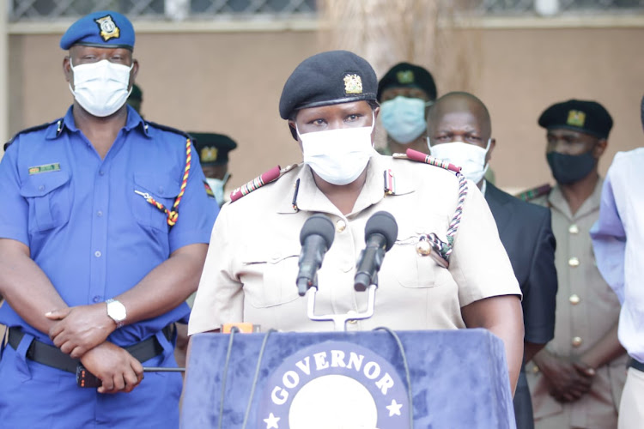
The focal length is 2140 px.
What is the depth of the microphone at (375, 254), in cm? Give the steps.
Edge pixels: (382, 210), (365, 290)
Actual span across the view ~ 19.0 cm
Span in the image = sqrt((382 - 365)**2 + (290 - 210)**2) = 82 px
Depth = focal length * actual span / span in the image = 2140 * 19.0 / 82 = 495.9 cm
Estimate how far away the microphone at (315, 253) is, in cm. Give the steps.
Edge pixels: (327, 217), (298, 294)
Actual span across the view ~ 19.2 cm
Span in the image = sqrt((327 - 298)**2 + (294 - 217)**2) = 82 px
Depth = focal length * actual span / span in the image = 2140 * 19.2 / 82 = 501.1 cm
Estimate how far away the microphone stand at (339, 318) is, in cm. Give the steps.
Edge pixels: (306, 309), (374, 307)
Actual span across the view ~ 15.9 cm
Span in the image = sqrt((374 - 306)**2 + (309 - 307)**2) = 68 px
Depth = focal length * actual span / span in the image = 2140 * 15.9 / 68 = 500.4 cm
